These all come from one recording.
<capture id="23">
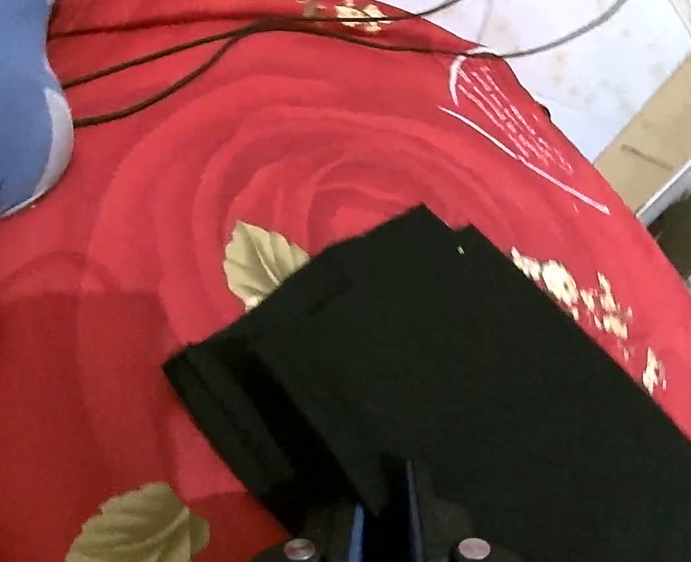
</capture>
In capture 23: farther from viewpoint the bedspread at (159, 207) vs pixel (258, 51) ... Pixel (258, 51).
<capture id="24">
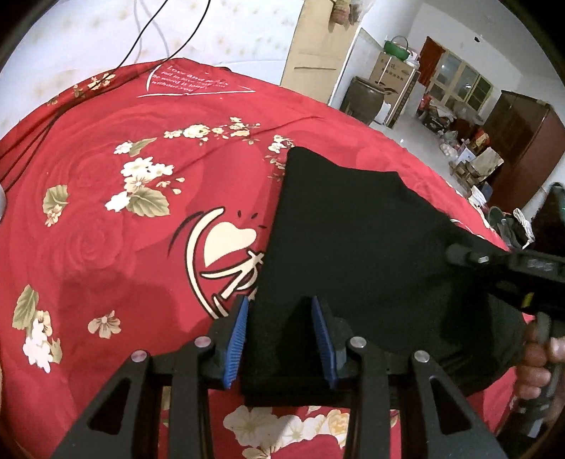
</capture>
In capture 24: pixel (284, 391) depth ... 88 millimetres.
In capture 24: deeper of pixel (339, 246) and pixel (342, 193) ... Pixel (342, 193).
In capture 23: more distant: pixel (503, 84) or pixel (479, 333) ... Pixel (503, 84).
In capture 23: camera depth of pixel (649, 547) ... 120 millimetres.
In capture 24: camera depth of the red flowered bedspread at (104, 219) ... 126 millimetres.
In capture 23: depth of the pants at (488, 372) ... 154 millimetres.
